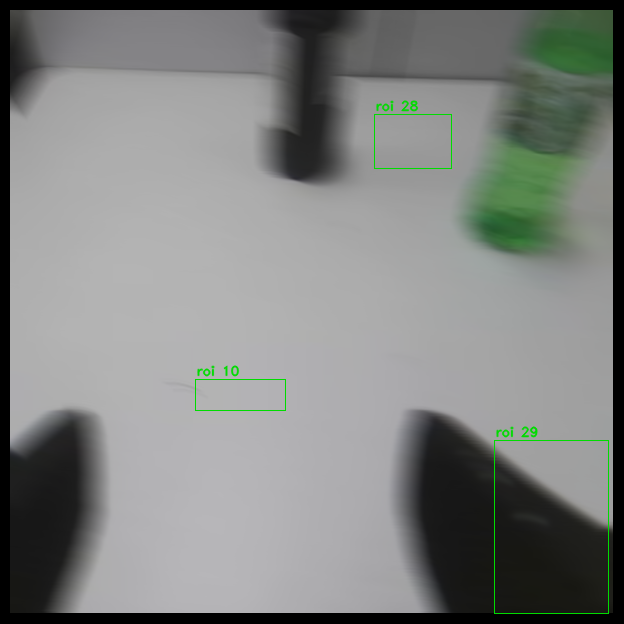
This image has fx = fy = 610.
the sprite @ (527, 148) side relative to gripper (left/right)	right
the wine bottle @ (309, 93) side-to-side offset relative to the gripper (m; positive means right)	+0.050
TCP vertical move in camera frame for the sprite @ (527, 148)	up
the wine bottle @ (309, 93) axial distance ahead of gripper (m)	0.387
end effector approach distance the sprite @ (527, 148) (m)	0.307
